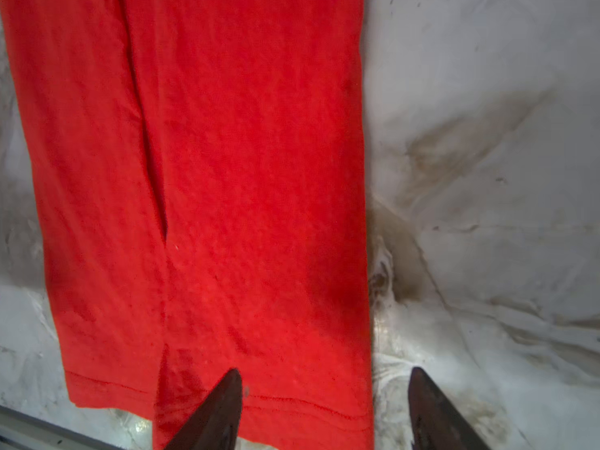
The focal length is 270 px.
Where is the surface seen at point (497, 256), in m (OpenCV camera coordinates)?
(0.082, 0.012, 0.105)

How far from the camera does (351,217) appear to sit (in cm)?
12.6

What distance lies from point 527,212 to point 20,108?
31.3cm

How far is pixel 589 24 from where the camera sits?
8.5 centimetres

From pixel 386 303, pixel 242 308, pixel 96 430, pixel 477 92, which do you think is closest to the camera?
pixel 477 92

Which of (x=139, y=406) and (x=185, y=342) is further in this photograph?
(x=139, y=406)

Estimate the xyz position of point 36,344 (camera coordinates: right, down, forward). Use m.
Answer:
(-0.227, 0.098, 0.259)

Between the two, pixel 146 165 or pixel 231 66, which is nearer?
pixel 231 66

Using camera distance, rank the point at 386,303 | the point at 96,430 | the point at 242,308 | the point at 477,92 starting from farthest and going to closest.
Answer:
the point at 96,430
the point at 242,308
the point at 386,303
the point at 477,92

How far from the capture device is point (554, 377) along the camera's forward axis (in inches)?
3.96

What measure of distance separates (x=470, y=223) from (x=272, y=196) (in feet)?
0.302

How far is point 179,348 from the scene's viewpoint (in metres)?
0.173

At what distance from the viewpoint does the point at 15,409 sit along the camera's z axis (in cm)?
29.1

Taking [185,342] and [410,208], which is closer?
[410,208]

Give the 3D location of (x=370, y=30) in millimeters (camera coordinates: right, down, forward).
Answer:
(31, -79, 116)

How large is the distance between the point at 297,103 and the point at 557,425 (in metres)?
0.171

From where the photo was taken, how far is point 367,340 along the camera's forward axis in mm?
129

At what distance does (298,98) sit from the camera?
0.128 m

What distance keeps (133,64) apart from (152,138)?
0.137ft

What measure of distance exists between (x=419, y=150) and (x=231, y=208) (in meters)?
0.097

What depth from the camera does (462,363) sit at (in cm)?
11.5

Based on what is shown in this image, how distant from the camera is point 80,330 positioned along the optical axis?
0.215m

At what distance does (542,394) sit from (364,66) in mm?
151
